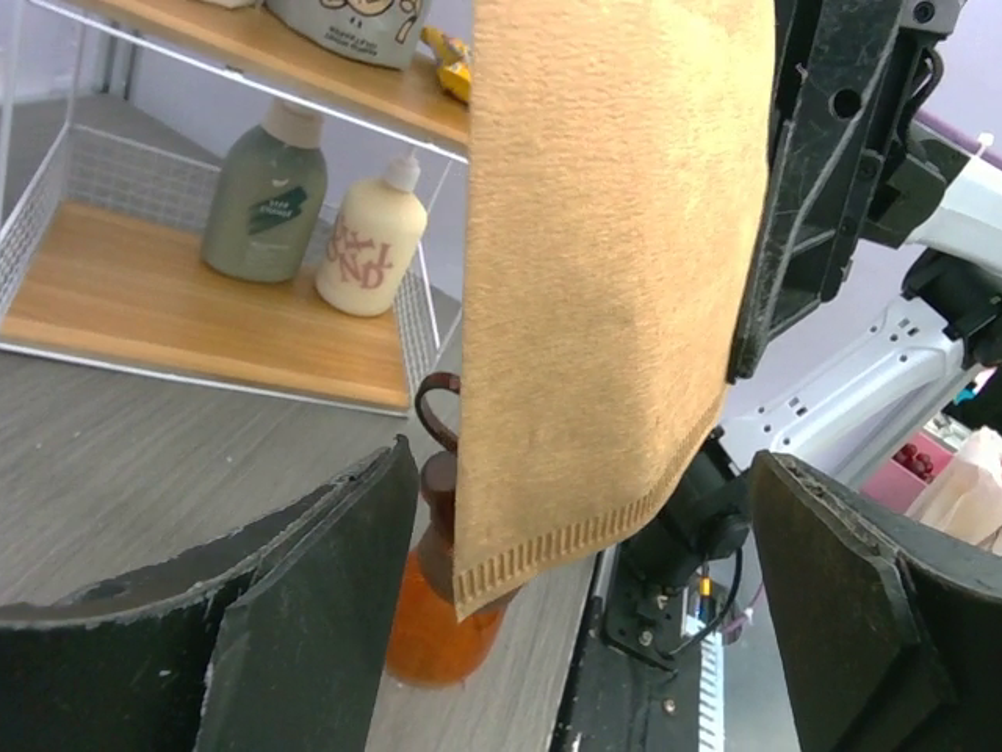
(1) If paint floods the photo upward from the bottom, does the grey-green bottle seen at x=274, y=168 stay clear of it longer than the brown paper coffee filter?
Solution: Yes
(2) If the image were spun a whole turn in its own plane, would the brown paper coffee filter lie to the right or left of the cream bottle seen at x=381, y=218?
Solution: Right
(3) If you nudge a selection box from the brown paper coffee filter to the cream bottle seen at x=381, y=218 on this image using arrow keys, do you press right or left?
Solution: Left
